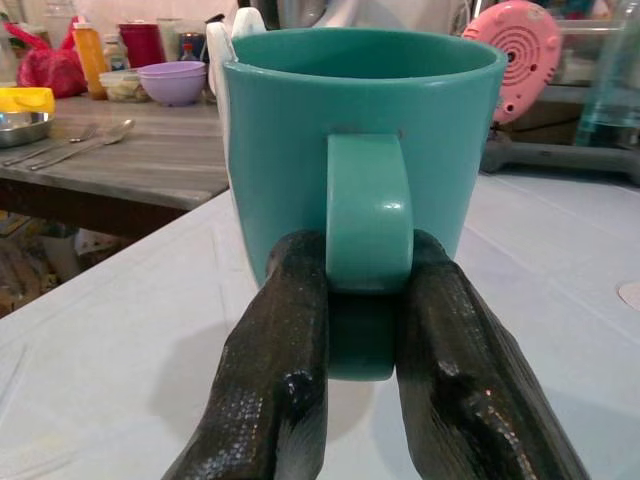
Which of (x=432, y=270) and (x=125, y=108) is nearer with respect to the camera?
(x=432, y=270)

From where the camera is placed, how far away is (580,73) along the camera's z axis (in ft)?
1.76

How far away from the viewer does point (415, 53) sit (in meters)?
0.16

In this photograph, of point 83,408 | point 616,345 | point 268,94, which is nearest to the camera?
point 268,94

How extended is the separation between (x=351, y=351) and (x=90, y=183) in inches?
18.94

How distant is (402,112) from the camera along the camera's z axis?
3.38 inches

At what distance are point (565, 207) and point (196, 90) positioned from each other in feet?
2.47

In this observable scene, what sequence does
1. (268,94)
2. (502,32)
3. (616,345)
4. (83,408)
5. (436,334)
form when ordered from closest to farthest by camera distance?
(436,334)
(268,94)
(83,408)
(616,345)
(502,32)

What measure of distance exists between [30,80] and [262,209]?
1129 mm

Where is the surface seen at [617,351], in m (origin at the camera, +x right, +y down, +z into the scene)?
(0.161, 0.064, 0.217)

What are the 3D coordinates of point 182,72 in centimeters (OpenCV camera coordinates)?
(-28.2, -33.1, 83.4)

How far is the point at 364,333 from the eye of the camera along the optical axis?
0.08 metres

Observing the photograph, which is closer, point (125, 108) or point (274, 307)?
point (274, 307)

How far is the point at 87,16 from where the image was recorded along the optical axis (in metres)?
1.17

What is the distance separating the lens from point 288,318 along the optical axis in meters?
0.06

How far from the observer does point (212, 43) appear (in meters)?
0.12

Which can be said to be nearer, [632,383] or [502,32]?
[632,383]

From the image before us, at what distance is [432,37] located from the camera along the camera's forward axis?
14.8 cm

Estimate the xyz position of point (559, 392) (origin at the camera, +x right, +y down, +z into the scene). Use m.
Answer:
(0.115, 0.076, 0.192)

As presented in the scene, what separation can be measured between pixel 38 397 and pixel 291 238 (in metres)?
0.18

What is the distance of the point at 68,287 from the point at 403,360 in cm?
26.7

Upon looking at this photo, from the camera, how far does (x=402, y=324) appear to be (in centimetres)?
7.4

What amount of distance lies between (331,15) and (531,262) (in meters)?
0.64
